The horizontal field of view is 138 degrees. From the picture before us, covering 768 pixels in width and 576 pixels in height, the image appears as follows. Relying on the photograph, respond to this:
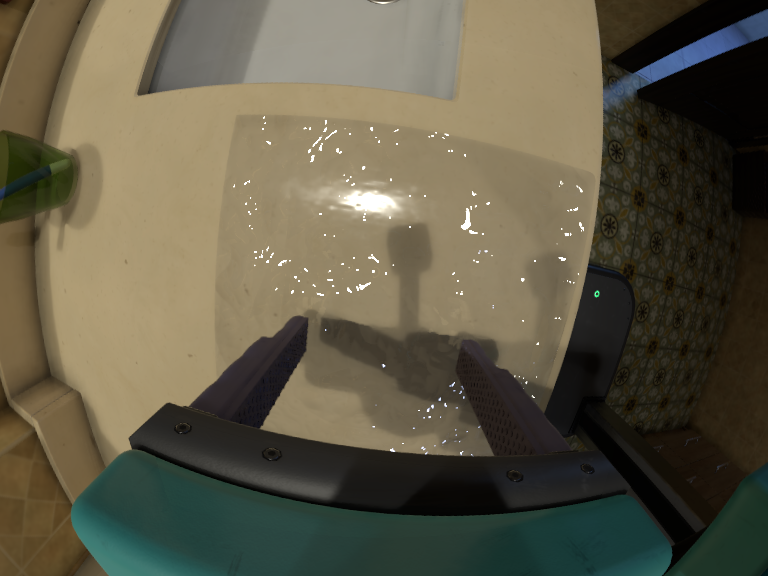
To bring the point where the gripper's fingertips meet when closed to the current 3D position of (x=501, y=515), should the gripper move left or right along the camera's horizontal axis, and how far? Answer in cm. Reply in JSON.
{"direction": "right", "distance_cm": 2.5}

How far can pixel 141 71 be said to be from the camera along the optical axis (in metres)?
0.19

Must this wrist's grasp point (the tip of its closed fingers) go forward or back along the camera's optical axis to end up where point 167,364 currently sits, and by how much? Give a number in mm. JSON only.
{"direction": "forward", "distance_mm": 36}

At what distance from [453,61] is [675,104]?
1.42m

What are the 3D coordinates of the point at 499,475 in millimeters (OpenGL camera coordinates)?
(28, -46, -65)

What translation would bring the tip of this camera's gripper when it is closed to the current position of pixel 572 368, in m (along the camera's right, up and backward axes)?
(0.547, -0.196, -0.586)

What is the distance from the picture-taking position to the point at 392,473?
6.4cm

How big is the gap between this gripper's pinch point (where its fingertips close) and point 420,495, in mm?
148

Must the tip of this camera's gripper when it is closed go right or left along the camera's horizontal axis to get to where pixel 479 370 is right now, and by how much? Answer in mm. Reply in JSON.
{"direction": "right", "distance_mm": 51}

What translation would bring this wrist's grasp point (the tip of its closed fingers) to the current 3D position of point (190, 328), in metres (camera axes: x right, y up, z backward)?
(-0.163, 0.004, -0.028)

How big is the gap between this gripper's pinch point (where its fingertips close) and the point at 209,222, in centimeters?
16.1

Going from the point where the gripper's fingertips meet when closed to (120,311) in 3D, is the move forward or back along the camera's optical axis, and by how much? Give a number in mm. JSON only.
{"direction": "forward", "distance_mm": 26}

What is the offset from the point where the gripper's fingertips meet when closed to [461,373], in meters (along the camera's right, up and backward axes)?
(0.049, -0.016, 0.014)

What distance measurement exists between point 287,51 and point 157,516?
44.3cm

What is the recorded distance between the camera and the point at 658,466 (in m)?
0.47

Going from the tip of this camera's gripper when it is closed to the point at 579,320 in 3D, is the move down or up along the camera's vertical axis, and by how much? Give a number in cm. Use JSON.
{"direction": "down", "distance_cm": 5.2}

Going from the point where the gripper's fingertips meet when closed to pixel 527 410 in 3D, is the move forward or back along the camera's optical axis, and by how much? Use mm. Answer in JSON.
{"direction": "back", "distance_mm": 88}

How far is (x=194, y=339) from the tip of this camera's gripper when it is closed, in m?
0.16

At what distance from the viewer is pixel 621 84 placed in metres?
0.85

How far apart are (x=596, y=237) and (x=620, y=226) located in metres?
0.14
